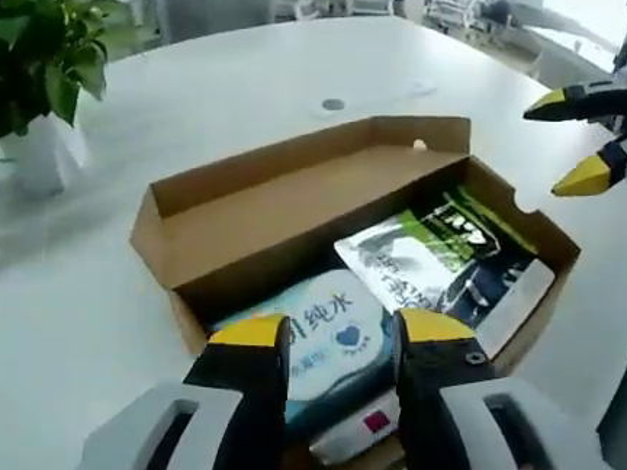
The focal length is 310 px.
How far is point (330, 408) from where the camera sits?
7.11 inches

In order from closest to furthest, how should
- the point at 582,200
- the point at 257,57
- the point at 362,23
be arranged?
the point at 582,200
the point at 257,57
the point at 362,23

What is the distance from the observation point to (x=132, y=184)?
36.0 cm

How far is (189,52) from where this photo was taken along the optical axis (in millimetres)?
668

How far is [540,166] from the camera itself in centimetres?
40.8

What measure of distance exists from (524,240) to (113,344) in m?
0.397

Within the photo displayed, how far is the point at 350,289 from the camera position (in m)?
0.214

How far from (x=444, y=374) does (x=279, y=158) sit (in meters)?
0.312

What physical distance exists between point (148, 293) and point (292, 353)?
0.170 metres

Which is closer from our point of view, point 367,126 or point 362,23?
point 367,126

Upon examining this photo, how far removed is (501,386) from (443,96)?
60.9cm

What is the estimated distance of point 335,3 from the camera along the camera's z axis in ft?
8.258

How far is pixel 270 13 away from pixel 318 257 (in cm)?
103.4

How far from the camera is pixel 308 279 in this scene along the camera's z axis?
8.99 inches

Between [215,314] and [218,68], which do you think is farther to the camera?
[218,68]

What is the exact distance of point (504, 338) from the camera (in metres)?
0.184

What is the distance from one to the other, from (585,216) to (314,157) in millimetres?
423

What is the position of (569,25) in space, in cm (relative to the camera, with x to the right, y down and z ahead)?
(374.4, -284.1, 248.0)

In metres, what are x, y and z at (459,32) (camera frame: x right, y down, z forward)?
(1.871, -2.527, 2.990)

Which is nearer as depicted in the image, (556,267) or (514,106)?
(556,267)

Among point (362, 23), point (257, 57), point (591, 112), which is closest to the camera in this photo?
point (591, 112)

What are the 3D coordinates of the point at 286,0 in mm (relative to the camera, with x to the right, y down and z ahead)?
(-263, -1934, 2032)

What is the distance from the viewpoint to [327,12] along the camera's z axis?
251.6cm
